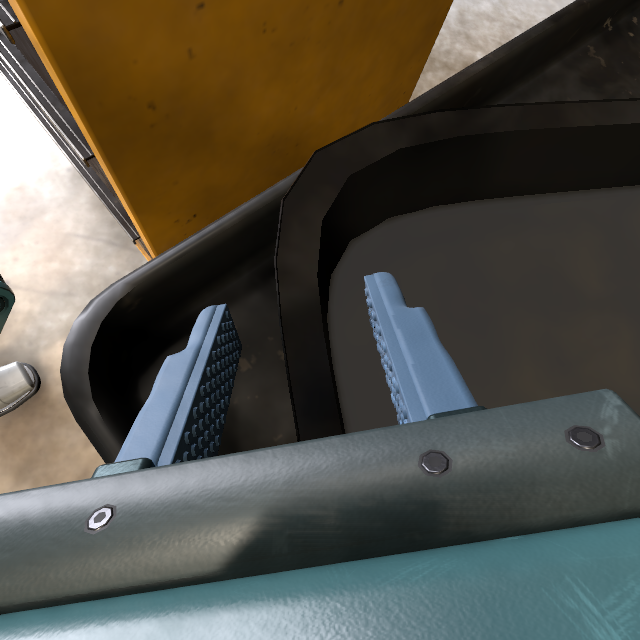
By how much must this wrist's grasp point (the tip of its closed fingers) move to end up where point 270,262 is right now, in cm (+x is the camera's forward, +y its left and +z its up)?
(7.1, 2.0, 2.9)

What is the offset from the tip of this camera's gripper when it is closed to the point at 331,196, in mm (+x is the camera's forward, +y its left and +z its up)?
(10, -12, 47)

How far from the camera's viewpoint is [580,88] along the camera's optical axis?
0.301 m

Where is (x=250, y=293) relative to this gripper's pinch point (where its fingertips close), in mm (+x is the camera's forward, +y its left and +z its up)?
(64, 30, 11)

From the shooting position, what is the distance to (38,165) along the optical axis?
1.088 metres

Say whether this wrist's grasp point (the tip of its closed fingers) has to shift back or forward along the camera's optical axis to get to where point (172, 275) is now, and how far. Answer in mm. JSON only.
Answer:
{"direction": "forward", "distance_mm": 25}

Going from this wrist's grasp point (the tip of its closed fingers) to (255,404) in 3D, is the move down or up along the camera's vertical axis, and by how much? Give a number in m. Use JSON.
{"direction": "down", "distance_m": 0.045}

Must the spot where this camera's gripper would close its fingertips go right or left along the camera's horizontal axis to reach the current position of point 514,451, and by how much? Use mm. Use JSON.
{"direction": "right", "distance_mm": 35}

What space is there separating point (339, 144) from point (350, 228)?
4.3 centimetres

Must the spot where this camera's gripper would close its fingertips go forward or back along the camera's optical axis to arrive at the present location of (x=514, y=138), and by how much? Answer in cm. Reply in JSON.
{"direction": "forward", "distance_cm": 4.0}

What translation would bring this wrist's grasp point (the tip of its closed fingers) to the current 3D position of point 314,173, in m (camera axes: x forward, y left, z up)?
(0.010, -0.005, 0.056)

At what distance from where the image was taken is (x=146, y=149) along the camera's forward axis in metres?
0.466

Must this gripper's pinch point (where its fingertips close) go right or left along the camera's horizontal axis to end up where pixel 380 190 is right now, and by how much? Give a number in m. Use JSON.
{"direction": "right", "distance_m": 0.036}

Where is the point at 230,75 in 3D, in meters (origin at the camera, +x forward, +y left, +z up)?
(0.461, 0.102, 0.278)

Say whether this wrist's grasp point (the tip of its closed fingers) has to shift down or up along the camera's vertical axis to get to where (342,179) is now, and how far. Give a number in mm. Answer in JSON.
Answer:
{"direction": "up", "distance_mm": 55}

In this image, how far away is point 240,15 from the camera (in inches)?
16.05

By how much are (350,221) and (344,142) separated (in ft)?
0.124

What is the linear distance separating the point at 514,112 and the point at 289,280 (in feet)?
0.449

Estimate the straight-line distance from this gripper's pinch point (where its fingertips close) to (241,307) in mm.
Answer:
70

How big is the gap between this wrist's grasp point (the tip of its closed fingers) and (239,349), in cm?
2.7
